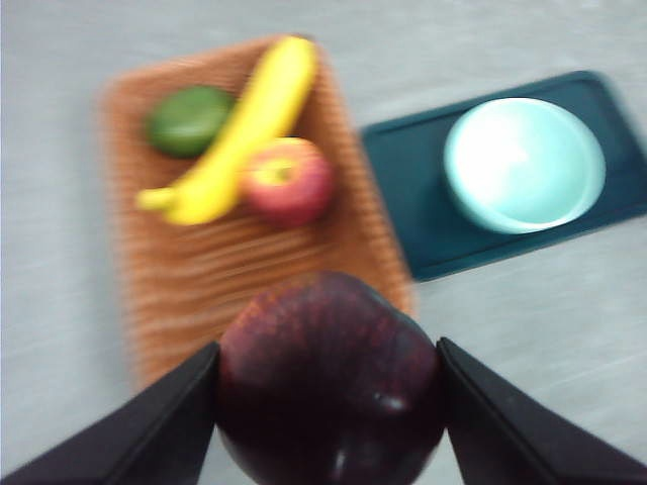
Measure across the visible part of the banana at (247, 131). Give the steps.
Actual size ≈ 19.3 cm
Endpoints: (168, 220), (316, 55)
Size in pixels = √((316 − 168)² + (220 − 55)²) = 222 px
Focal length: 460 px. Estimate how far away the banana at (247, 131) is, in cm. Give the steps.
Distance from the camera = focal length × actual size / size in pixels = 460 × 19.3 / 222 = 40.0 cm
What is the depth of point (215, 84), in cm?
41.3
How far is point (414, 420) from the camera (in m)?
0.095
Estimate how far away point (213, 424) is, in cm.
11.3
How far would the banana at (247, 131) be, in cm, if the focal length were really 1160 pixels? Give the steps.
Distance from the camera = focal length × actual size / size in pixels = 1160 × 19.3 / 222 = 100.8 cm
